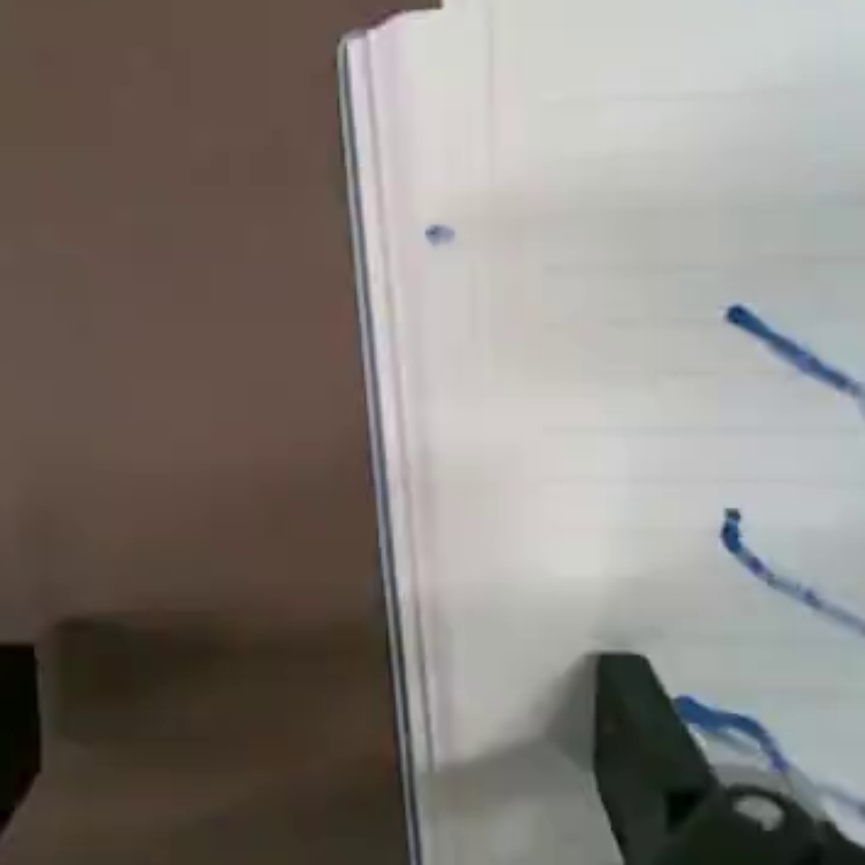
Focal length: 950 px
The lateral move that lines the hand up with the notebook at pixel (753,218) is 2.5 inches to the right.
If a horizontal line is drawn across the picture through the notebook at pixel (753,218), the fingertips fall below it.
